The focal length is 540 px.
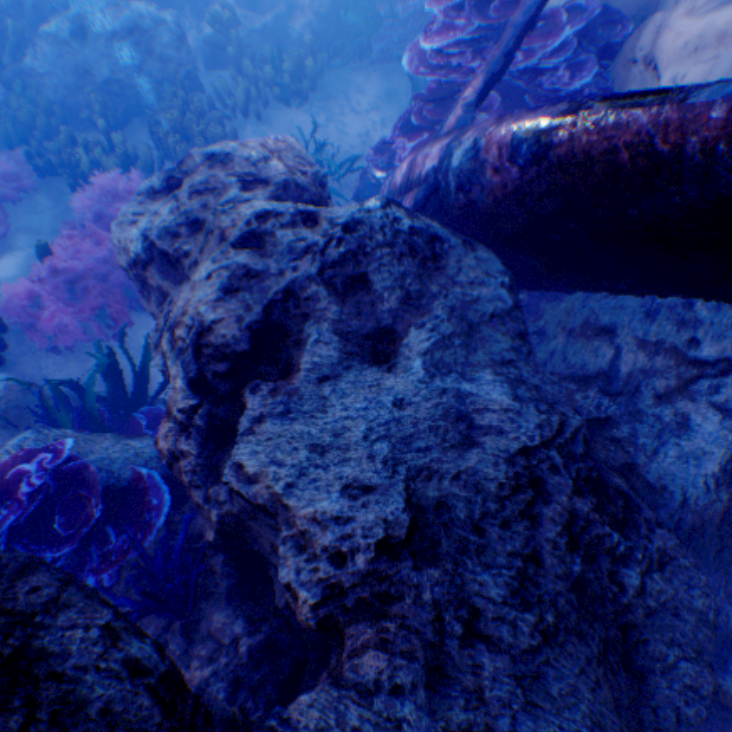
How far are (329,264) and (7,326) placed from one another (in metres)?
5.56

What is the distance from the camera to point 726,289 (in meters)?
2.24

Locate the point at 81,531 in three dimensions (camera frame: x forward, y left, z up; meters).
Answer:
(3.45, 1.82, -1.08)

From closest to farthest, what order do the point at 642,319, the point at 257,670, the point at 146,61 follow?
the point at 257,670, the point at 642,319, the point at 146,61

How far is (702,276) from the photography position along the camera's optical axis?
7.32ft

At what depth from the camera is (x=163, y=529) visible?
370cm

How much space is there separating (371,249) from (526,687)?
2.33m

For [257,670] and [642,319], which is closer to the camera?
[257,670]

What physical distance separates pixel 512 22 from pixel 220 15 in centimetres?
762

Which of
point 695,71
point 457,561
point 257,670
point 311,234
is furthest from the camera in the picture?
point 695,71

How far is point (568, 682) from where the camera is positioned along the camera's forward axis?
6.47 ft

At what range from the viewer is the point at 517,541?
7.46 feet

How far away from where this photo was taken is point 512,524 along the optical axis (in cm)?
232

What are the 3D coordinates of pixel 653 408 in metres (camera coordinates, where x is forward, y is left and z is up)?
(3.25, -1.80, -0.28)

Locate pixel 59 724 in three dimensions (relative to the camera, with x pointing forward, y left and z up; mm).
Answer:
(1421, 845, -994)

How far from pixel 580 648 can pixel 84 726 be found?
1840 millimetres

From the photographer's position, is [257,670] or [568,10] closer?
[257,670]

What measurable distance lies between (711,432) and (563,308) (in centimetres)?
139

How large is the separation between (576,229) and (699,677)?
2.27m

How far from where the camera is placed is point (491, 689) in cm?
185

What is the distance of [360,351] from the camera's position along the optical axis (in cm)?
288

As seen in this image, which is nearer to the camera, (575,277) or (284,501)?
(284,501)

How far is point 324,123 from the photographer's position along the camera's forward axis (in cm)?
1026
